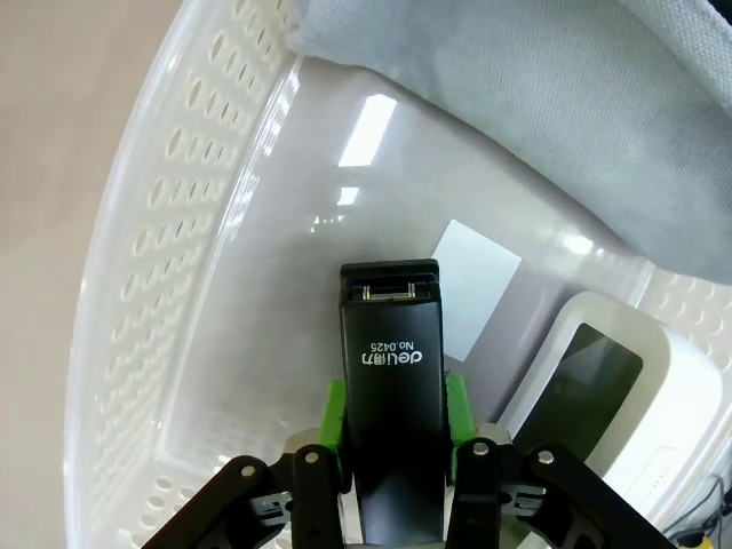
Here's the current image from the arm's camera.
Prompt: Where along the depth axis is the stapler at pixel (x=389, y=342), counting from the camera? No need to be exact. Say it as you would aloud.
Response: Ten centimetres.

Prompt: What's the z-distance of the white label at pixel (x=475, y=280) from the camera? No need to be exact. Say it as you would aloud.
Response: Sixteen centimetres.

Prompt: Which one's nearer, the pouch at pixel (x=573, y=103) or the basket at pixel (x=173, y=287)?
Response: The pouch.

